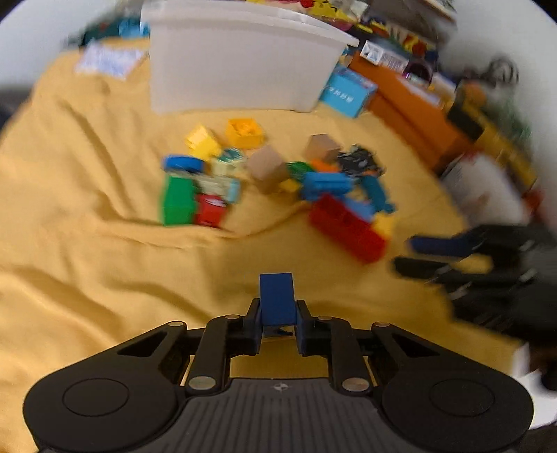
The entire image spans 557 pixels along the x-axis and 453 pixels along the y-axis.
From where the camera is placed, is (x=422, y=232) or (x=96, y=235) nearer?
(x=96, y=235)

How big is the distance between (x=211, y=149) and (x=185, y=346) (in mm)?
179

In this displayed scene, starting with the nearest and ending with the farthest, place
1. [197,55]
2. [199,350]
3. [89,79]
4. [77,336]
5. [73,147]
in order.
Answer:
[199,350] → [77,336] → [73,147] → [197,55] → [89,79]

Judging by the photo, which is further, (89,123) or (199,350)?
(89,123)

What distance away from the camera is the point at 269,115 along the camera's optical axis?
0.32 m

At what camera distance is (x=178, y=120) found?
26.7cm

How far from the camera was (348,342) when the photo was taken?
0.08 meters

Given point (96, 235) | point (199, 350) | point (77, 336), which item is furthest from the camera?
point (96, 235)

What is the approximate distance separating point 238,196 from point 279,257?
69 mm

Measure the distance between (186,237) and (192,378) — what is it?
14.0cm

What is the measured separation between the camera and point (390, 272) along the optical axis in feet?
0.75

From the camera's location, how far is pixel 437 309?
218 millimetres

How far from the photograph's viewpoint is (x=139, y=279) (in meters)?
0.16

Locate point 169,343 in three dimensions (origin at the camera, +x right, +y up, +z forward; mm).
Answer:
(-37, -32, 80)

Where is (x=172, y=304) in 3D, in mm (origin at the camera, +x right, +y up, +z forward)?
(-67, -35, 152)

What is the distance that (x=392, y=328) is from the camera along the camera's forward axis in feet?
0.29

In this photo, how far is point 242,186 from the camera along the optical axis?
0.772ft

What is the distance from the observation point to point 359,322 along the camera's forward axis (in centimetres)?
19.0

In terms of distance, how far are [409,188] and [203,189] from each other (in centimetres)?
26.7

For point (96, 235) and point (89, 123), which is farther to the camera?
point (89, 123)

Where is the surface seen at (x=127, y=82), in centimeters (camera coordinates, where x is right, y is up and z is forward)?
(-23.2, 25.6, 28.7)

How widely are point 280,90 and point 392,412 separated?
360 millimetres

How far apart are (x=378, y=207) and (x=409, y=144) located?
23.6 centimetres
